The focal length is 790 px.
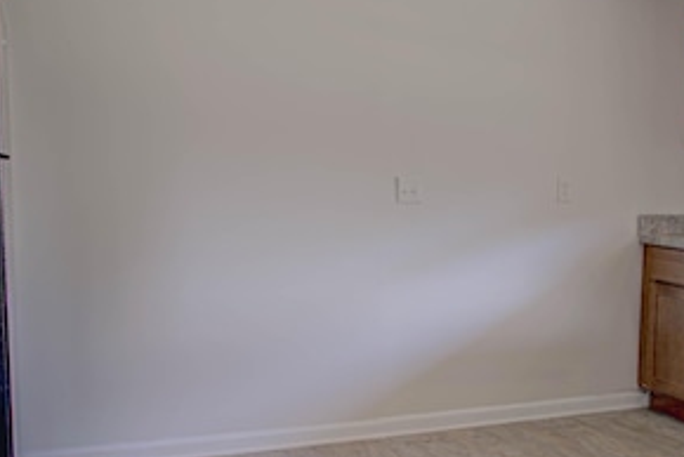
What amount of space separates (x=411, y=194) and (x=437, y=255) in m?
0.31

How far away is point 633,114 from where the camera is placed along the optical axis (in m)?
3.91

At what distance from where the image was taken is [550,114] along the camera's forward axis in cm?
378

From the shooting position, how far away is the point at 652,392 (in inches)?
155

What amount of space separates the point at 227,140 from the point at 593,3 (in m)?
1.92

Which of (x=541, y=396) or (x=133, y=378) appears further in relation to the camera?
(x=541, y=396)

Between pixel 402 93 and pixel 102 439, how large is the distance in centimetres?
193

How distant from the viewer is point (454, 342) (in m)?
3.69

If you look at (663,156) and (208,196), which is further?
(663,156)

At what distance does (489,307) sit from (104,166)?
1.83 meters

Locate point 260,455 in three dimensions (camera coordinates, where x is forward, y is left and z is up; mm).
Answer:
(3365, 336, -964)

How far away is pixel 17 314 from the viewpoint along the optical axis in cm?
309

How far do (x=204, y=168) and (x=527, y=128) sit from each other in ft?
5.05

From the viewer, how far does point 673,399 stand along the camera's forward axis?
12.4ft

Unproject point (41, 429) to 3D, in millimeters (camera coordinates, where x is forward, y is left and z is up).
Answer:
(3189, 1165, -791)

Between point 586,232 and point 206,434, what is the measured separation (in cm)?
205

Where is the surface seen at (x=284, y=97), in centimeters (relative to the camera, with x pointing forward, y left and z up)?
(339, 24, 55)

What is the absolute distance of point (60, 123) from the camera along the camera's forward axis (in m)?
3.14

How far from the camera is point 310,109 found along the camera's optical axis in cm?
342

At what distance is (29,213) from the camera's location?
313 centimetres
